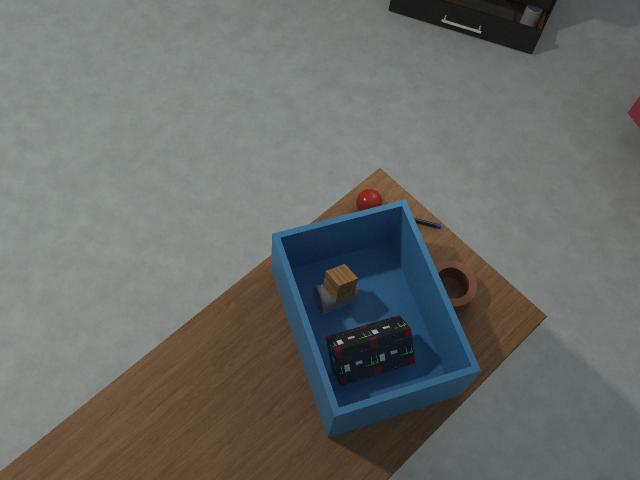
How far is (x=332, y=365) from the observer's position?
5.169 feet

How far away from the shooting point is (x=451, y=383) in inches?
57.68

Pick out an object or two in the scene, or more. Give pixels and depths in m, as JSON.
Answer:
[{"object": "block", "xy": [340, 282], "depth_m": 1.571}]

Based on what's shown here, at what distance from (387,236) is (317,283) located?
0.640ft

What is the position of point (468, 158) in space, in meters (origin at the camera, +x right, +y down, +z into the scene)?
(0.550, -0.302, 2.777)

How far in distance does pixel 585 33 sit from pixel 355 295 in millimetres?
2048

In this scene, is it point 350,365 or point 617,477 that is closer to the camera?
point 350,365

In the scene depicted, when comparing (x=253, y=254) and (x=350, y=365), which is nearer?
(x=350, y=365)

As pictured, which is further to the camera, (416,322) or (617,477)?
(617,477)

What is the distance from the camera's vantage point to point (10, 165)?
8.621 feet

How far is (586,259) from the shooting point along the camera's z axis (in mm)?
2613

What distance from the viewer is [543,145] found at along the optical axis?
9.281 ft

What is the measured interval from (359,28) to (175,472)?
2.085m

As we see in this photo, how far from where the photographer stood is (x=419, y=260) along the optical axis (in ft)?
5.215

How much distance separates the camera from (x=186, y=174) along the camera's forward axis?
8.729 feet

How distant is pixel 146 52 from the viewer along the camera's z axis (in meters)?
2.904

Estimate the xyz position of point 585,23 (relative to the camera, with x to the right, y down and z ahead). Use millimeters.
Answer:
(1112, -906, 3139)

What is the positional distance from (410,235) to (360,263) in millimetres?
169
